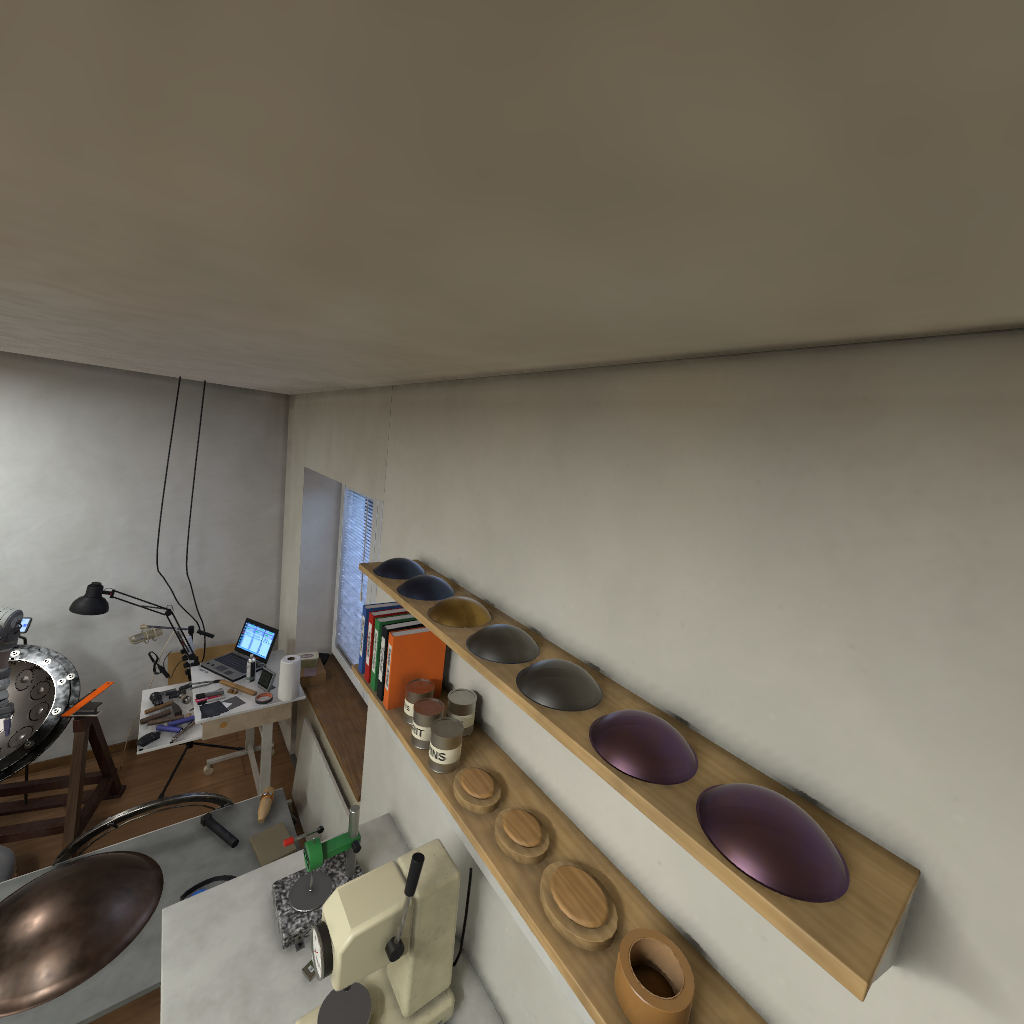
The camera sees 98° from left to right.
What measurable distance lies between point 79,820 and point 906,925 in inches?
126.59

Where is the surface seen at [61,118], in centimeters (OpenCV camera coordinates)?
(-29.6, -25.9, 29.2)

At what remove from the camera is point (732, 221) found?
0.319 m

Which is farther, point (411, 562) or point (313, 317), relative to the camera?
point (411, 562)

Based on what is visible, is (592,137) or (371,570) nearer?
(592,137)

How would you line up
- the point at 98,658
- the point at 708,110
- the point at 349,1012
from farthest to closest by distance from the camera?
the point at 98,658
the point at 349,1012
the point at 708,110

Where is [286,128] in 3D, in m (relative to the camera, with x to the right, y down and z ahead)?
(-0.140, -0.238, 0.275)

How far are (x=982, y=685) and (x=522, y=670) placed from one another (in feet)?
2.010

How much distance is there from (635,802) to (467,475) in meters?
0.889

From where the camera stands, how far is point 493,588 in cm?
115.9

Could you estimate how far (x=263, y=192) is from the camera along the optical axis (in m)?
0.357

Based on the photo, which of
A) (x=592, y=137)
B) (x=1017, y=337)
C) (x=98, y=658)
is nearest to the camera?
(x=592, y=137)

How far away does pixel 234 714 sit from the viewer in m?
2.308

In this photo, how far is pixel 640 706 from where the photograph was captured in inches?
30.10

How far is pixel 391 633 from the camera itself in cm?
121.7

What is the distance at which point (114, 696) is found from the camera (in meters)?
2.858

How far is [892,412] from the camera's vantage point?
522 mm

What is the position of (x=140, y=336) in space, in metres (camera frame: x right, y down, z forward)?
(-1.017, -0.480, 1.217)

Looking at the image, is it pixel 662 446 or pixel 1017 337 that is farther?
pixel 662 446

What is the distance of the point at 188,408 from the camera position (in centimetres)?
281.2

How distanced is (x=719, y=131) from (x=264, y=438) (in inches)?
134.29

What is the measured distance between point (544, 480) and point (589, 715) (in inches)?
19.44

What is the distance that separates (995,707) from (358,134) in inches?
29.67
